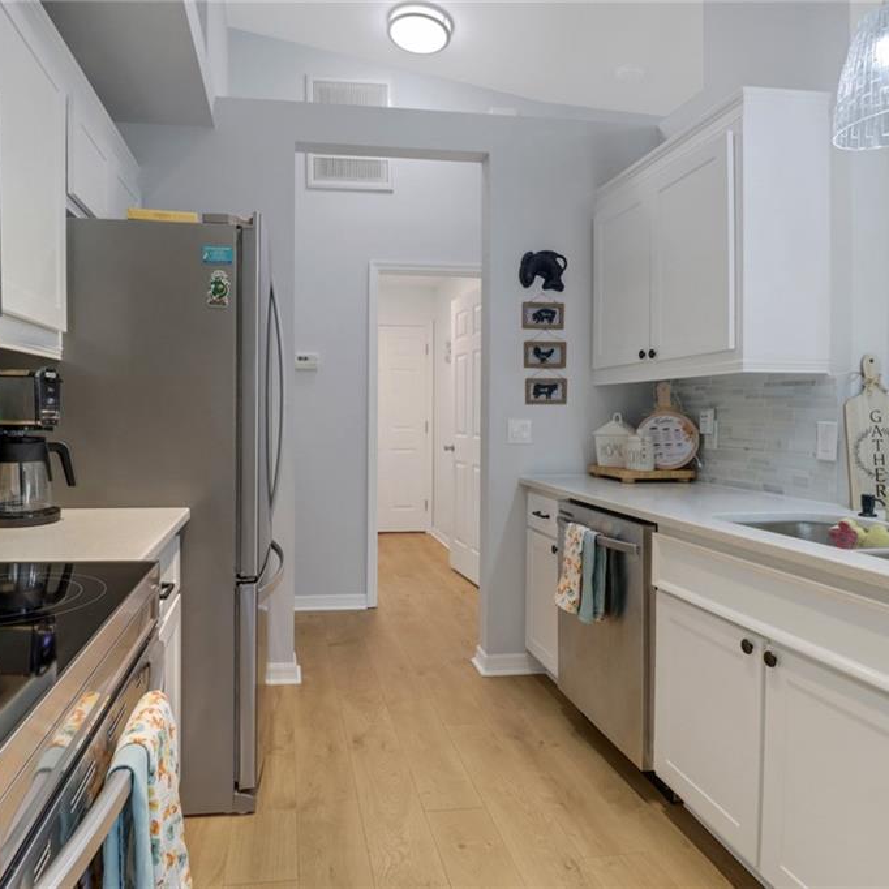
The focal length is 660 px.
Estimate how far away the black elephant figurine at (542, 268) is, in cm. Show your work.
Opposite edges: (518, 267), (567, 267)
Actual size ≈ 22.2 cm
Apparent size = 567 - 518 = 49 px
Depth = focal length · actual size / apparent size = 660 · 22.2 / 49 = 299.0 cm
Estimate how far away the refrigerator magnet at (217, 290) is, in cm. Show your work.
Opposite edges: (222, 269), (217, 307)
Actual size ≈ 11.2 cm
Apparent size = √((222 - 217)² + (307 - 269)²) = 38 px
Depth = focal length · actual size / apparent size = 660 · 11.2 / 38 = 194.5 cm
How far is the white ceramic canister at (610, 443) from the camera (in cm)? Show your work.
Opposite edges: (615, 412), (615, 467)
Actual size ≈ 24.8 cm
Apparent size = 467 - 412 = 55 px
Depth = focal length · actual size / apparent size = 660 · 24.8 / 55 = 297.6 cm
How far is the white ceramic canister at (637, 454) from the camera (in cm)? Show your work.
Opposite edges: (639, 433), (639, 471)
Actual size ≈ 16.5 cm
Apparent size = 471 - 433 = 38 px
Depth = focal length · actual size / apparent size = 660 · 16.5 / 38 = 286.6 cm
